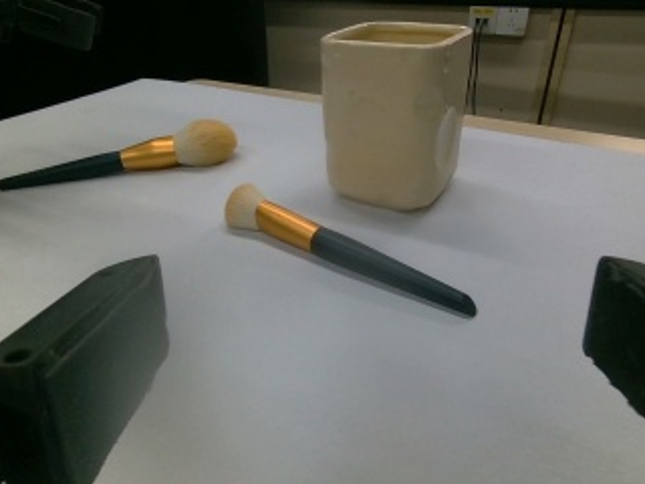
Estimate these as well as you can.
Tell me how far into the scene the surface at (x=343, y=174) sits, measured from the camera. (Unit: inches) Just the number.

11.9

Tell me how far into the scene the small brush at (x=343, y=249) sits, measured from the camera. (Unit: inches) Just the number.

9.7

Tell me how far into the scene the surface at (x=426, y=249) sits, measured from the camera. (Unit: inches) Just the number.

10.4

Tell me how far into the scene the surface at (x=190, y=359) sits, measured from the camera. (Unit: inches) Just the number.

8.0

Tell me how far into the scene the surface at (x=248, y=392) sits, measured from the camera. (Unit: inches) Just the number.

7.3

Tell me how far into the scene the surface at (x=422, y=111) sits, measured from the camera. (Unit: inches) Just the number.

10.0

